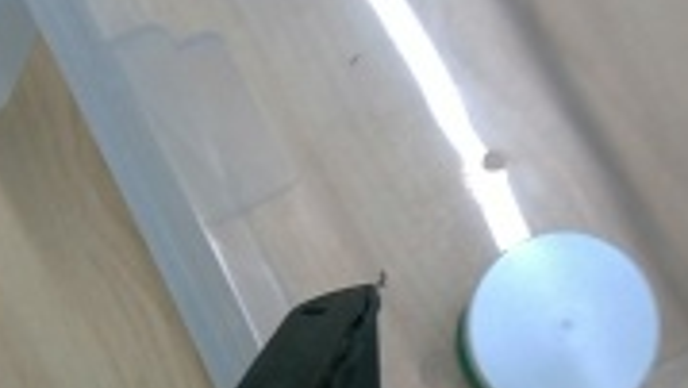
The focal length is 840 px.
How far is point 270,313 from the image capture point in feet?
0.740

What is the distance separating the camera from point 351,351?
3.55 inches

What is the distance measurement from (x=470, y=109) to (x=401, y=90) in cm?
2.0

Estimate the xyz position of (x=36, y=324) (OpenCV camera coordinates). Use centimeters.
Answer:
(-7.7, 3.5, 23.1)

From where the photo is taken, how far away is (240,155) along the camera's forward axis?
0.778 feet

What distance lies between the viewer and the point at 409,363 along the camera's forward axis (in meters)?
0.219

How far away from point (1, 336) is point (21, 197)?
1.44 inches

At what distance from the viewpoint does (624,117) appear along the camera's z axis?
0.759 ft

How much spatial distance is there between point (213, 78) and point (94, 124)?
10.5 centimetres

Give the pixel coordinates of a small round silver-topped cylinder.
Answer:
(563, 328)

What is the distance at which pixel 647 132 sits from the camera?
230mm

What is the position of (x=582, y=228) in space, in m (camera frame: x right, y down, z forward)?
(0.066, 0.009, 0.224)

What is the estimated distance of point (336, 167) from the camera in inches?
9.22

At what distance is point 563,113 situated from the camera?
23.3cm

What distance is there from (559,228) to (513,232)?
1.3 cm
